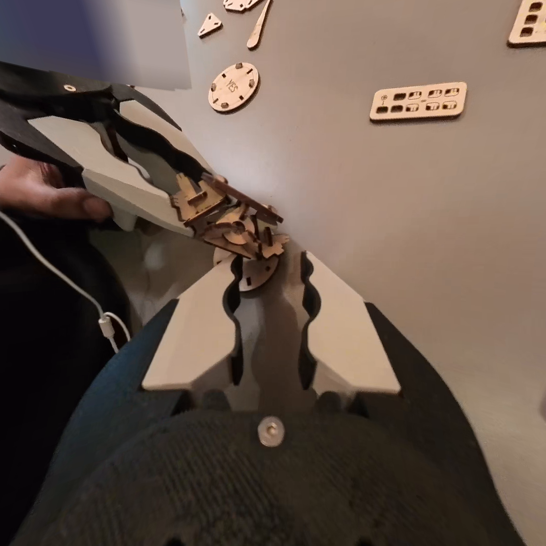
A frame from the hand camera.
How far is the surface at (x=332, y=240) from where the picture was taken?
0.155 m
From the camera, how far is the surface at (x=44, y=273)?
0.183 m
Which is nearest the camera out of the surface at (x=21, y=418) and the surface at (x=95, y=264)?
The surface at (x=21, y=418)
